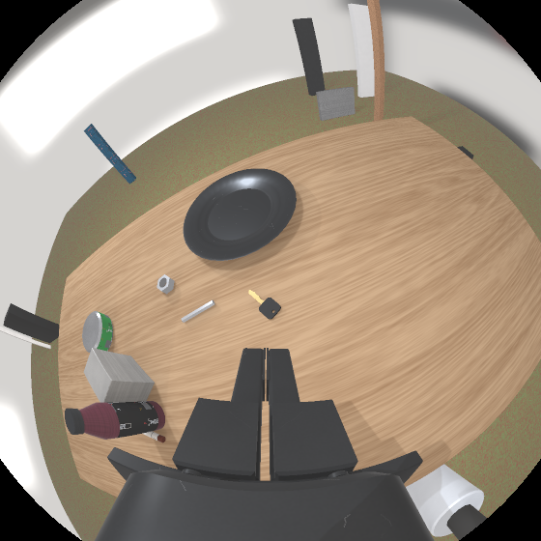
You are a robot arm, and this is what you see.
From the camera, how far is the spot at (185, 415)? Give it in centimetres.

21.2 centimetres.

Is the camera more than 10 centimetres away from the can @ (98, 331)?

Yep.

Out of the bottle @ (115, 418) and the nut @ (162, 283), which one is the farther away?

The nut.

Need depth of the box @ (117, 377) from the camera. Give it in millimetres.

186 millimetres.

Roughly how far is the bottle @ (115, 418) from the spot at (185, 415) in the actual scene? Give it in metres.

0.098 metres.

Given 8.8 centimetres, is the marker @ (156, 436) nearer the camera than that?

Nope.

